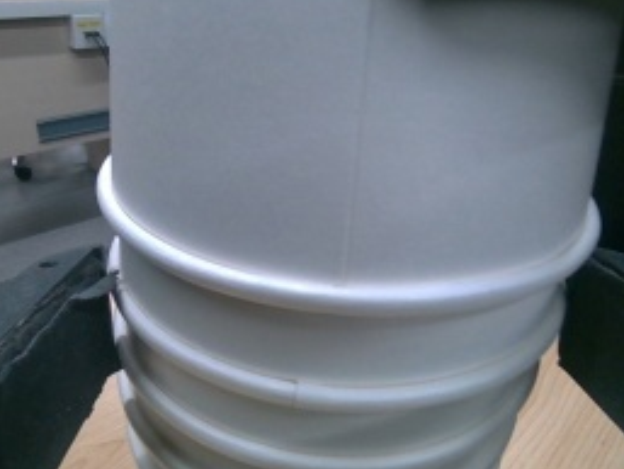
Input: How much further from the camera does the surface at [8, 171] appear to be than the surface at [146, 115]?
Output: Just about 190.3 cm.
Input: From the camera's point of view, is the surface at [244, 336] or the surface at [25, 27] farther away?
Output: The surface at [25, 27], I'd say.
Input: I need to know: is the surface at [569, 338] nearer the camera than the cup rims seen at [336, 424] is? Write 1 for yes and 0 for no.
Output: 0
